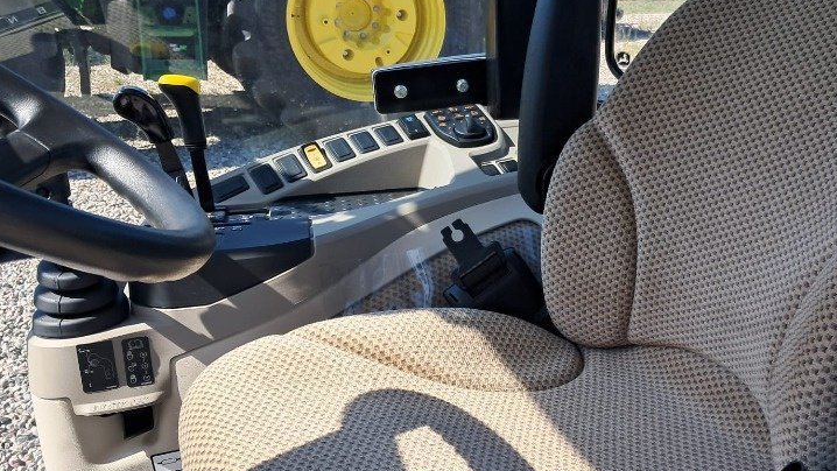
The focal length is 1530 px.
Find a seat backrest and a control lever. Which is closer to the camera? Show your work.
Seat backrest: at (764, 183), depth ≈ 155.1 cm
Control lever: at (191, 129), depth ≈ 182.9 cm
Comparison: 155.1 < 182.9
Answer: seat backrest
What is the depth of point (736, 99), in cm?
159.3
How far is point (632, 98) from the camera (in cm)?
165.7
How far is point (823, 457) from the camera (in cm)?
140.1
